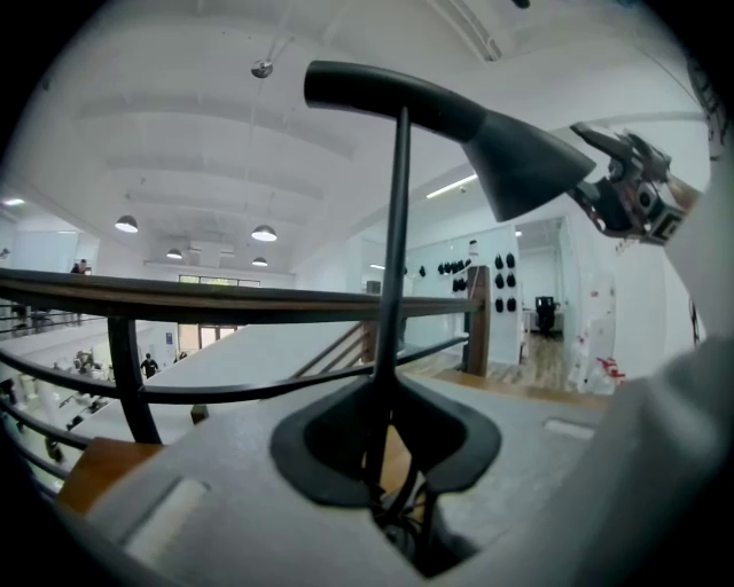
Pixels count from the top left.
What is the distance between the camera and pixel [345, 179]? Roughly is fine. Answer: roughly 313 cm
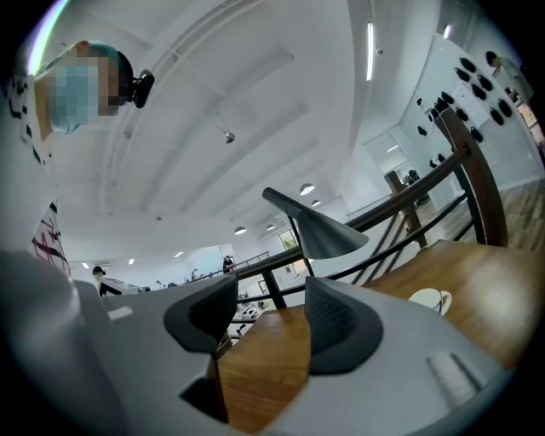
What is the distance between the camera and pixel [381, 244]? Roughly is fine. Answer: roughly 163 cm
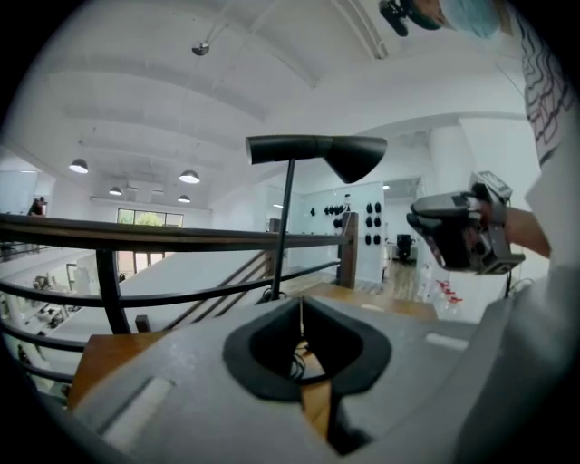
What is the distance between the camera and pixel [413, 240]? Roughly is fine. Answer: roughly 485 cm
